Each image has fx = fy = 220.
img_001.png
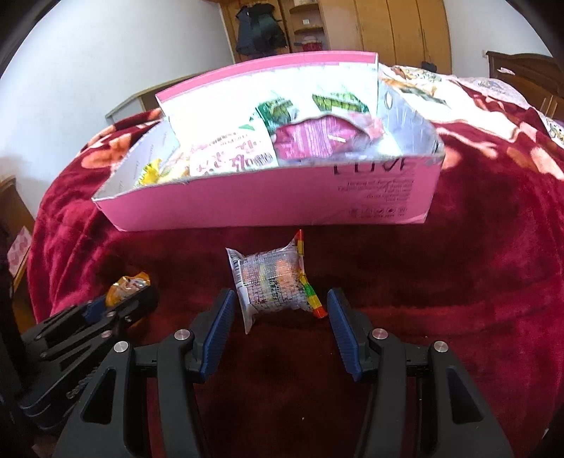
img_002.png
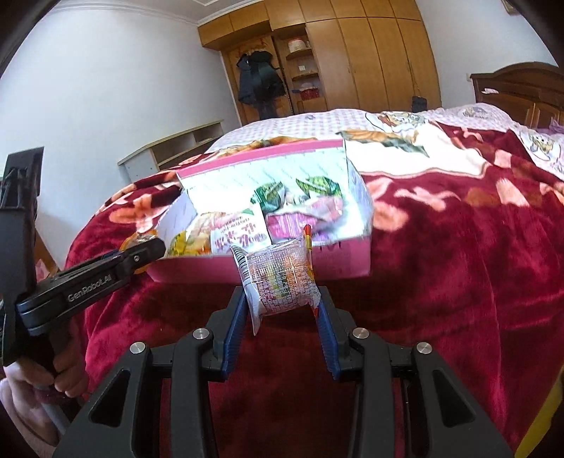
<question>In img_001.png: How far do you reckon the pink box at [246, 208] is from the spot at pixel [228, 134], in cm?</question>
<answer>Approximately 8 cm.</answer>
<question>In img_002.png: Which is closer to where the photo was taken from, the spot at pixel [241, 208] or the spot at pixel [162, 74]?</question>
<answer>The spot at pixel [241, 208].</answer>
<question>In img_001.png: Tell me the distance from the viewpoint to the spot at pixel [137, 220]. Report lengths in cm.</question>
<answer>Approximately 16 cm.</answer>
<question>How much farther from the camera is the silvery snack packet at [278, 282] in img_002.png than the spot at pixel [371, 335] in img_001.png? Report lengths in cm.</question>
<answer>3 cm.</answer>
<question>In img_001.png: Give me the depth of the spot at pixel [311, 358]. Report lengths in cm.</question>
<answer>Approximately 10 cm.</answer>
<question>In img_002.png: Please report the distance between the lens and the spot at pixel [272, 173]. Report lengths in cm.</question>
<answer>Approximately 31 cm.</answer>
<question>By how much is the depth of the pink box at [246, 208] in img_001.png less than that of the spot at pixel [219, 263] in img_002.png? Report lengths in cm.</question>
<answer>7 cm.</answer>
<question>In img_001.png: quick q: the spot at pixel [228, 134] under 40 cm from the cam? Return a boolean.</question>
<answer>True</answer>
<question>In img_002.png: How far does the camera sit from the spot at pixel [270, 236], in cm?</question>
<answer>Approximately 24 cm.</answer>
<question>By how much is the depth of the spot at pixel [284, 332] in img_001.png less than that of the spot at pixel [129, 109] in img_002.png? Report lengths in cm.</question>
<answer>115 cm.</answer>
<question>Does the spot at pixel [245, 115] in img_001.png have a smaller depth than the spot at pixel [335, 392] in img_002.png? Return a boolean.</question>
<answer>False</answer>
